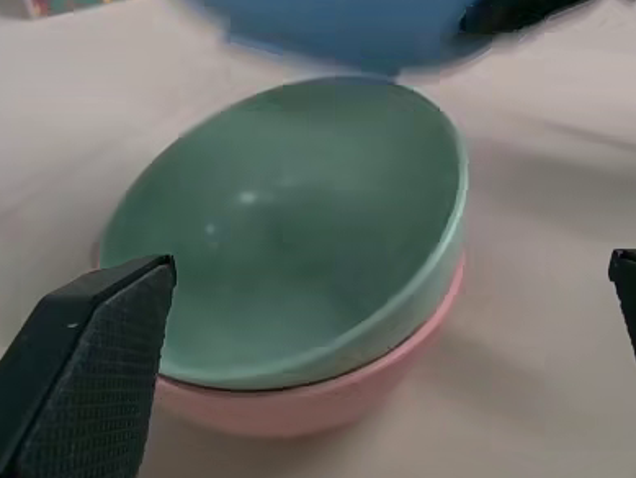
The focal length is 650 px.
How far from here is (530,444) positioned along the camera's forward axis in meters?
0.222

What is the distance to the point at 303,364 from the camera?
17.4 centimetres

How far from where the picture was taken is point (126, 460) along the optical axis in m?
0.080

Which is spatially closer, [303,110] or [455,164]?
[455,164]

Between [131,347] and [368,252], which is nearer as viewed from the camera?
[131,347]

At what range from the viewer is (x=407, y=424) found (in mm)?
231

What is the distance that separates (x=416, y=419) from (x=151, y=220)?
0.412 ft

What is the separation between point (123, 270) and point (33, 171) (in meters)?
0.331

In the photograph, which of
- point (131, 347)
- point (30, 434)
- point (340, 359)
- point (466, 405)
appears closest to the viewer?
point (30, 434)

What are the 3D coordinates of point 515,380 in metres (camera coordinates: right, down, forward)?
(0.074, 0.053, 0.241)

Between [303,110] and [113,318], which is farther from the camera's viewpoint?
[303,110]

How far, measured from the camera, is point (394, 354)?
0.190 m

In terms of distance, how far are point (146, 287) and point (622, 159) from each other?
0.321 metres

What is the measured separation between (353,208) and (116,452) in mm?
195

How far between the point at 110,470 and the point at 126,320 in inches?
0.70

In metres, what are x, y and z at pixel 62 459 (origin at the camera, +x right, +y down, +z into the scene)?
(-0.025, 0.022, 0.064)

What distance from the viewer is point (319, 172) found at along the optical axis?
0.272 meters

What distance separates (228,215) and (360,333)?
11.6 cm

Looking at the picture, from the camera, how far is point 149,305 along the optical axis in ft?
0.300

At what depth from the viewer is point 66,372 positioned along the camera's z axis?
6.6 centimetres

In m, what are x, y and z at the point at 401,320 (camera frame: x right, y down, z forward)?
(0.024, 0.023, 0.183)

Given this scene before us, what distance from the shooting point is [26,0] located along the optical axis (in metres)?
0.585

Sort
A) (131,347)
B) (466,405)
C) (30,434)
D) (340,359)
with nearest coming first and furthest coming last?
(30,434)
(131,347)
(340,359)
(466,405)
